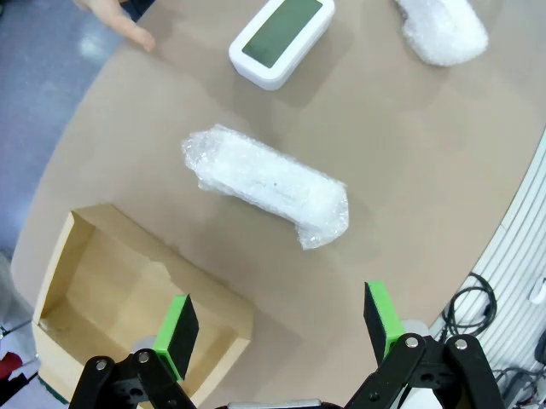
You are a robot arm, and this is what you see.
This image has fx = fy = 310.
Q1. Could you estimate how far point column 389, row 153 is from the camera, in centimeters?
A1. 37.4cm.

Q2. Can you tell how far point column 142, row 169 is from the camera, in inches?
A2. 14.9in.

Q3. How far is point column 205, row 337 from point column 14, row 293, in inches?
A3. 70.7in.

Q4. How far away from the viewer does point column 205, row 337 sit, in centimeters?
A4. 39.5cm.

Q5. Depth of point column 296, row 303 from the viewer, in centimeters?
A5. 39.2cm.

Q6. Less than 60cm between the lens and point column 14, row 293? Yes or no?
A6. No.

